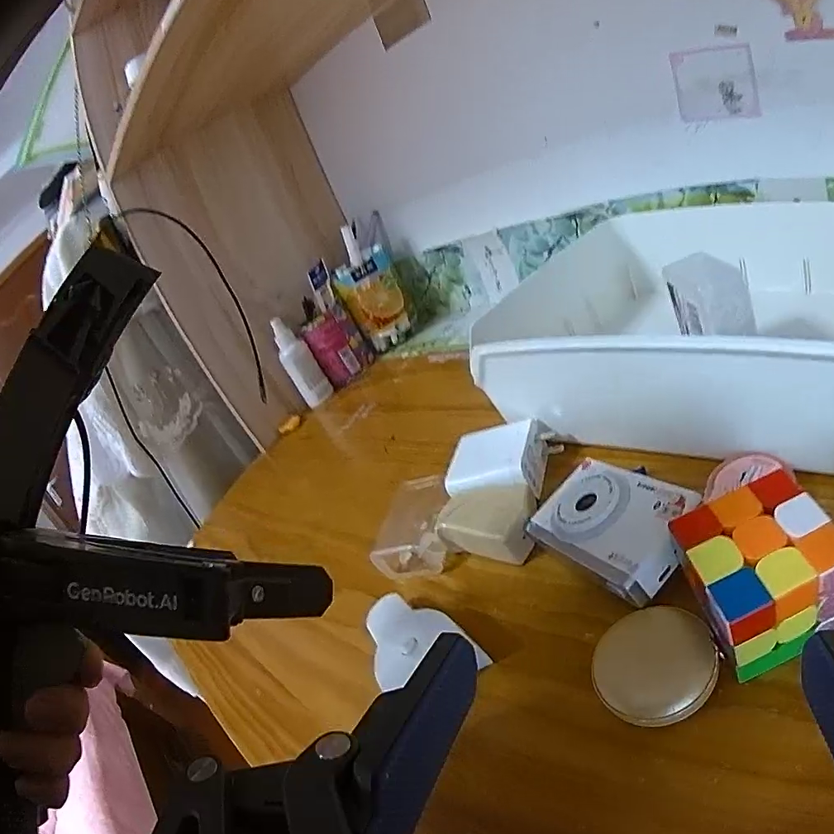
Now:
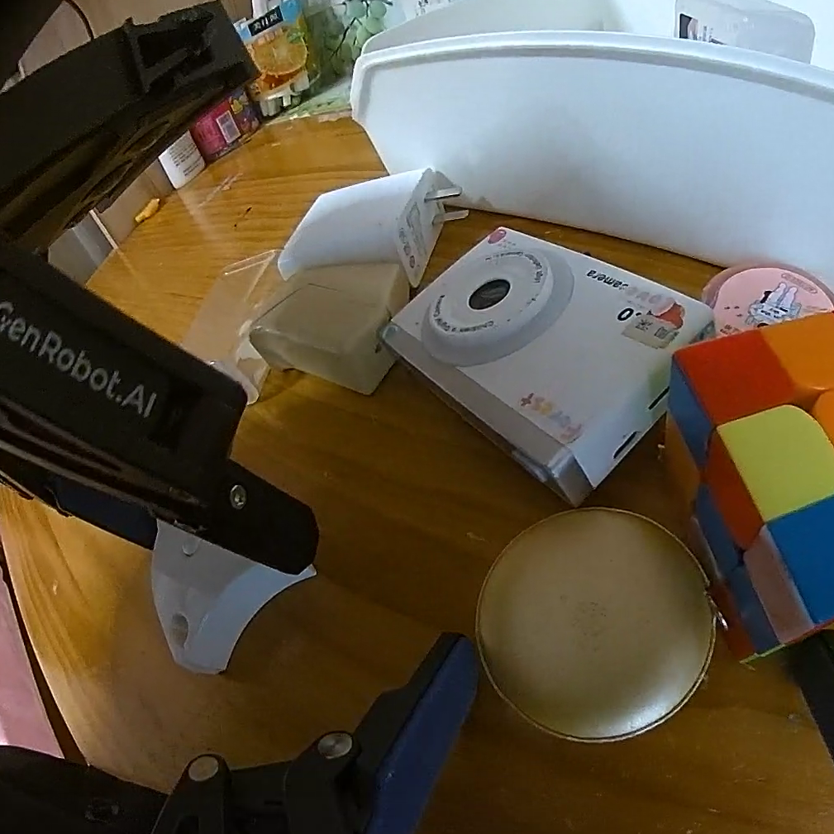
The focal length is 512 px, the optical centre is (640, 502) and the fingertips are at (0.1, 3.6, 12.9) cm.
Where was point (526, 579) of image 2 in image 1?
[613, 650]
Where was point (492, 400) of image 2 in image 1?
[593, 558]
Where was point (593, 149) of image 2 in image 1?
[628, 403]
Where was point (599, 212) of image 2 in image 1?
[642, 439]
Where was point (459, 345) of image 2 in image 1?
[573, 532]
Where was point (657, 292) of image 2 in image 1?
[672, 490]
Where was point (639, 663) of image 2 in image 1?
[675, 683]
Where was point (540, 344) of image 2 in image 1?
[616, 526]
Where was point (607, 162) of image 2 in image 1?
[638, 410]
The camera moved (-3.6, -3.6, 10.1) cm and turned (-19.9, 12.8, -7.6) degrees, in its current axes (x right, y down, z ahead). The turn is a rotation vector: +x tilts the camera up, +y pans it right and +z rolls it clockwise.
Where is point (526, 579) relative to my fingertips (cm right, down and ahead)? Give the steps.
Same point in image 1: (613, 650)
Lens distortion: small
Without the rotation = (613, 650) rotated by (19.9, -12.8, 7.6) degrees = (489, 458)
Shift in y = 458 − 579 = -121 px
Pixels from centre = 458 − 502 = -44 px
Depth = (focal length × move down − pixels from centre × move ahead) / shift = (512 × (-3.6) − (-44) × 10.1) / (-121) = (-1843.2 − (-444.4)) / (-121) = -1398.8 / (-121) = 11.6 cm
Right of the camera = (x − centre x) × depth / focal length = (526 − 640) × 11.6 / 512 = -2.6 cm
Down from the camera = (y − centre y) × depth / focal length = (579 − 502) × 11.6 / 512 = 1.7 cm
Offset = (right, down, depth) − fingertips = (-2.6, 1.7, 11.6) − (0.1, 3.6, 12.9) = (-2.7, -1.9, -1.3) cm
If I closed now, would that point be between the fingertips? no
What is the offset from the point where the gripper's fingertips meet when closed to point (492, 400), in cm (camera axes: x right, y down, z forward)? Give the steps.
Same point in image 1: (593, 558)
Lens distortion: too large to triangulate
Estimated depth ≈ 11.5 cm
Right of the camera ≈ -3.5 cm
Down from the camera ≈ -2.4 cm
Offset = (right, down, depth) − fingertips = (-3.5, -2.4, 11.5) − (0.1, 3.6, 12.9) = (-3.6, -6.0, -1.4) cm
If I closed now, would that point be between the fingertips? no
